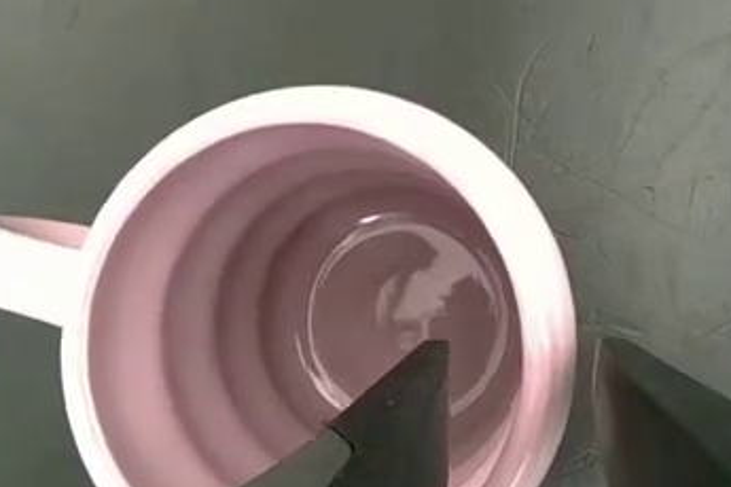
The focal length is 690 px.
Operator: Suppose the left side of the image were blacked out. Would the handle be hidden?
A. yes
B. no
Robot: A
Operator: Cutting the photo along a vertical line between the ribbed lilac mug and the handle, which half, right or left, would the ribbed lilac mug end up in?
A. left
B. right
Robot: B
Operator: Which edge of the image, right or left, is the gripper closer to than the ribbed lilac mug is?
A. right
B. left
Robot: A
